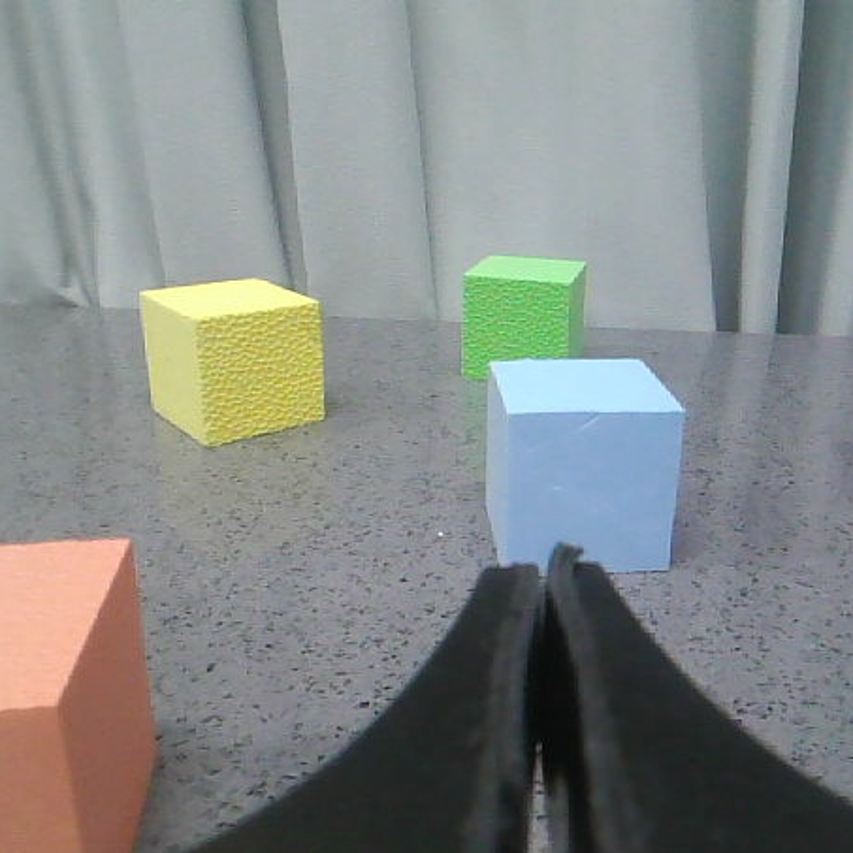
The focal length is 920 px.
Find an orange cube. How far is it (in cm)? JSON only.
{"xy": [42, 682], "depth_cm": 16.1}
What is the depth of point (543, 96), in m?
0.607
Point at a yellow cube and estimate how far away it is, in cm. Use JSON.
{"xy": [234, 356], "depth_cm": 41.3}
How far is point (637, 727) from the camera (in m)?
0.078
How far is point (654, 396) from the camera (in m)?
0.319
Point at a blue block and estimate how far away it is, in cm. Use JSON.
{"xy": [582, 469], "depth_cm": 30.9}
